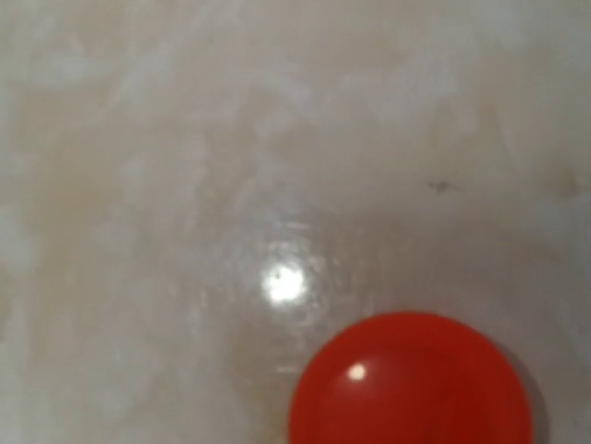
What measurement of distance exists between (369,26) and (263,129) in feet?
0.128

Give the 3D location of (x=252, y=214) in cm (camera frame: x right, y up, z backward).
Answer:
(-1.1, 0.2, -14.9)

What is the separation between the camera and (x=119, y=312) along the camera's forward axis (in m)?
0.154

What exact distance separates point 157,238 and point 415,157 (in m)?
0.070

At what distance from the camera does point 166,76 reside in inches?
6.54

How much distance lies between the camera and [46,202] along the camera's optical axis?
0.169 metres

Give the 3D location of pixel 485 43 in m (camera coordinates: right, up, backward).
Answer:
(0.047, 0.044, -0.141)

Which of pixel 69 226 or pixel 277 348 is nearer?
pixel 277 348

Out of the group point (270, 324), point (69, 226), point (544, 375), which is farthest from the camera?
point (69, 226)

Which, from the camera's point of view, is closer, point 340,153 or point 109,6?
point 340,153

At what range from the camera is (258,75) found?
0.157 meters

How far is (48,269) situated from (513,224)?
0.411 ft

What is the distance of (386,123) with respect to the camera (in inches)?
5.67

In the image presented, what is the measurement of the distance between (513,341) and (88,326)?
108 mm

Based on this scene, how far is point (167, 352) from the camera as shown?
14.7 centimetres

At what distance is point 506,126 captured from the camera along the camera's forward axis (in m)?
0.135

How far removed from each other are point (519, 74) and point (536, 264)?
0.046 meters

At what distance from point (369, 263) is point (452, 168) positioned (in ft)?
0.097

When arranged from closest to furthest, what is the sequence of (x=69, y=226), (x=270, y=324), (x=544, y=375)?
(x=544, y=375) < (x=270, y=324) < (x=69, y=226)

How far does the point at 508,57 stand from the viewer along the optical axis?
0.454 ft

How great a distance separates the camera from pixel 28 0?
192 mm

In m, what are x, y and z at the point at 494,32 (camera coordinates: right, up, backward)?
(0.050, 0.047, -0.141)
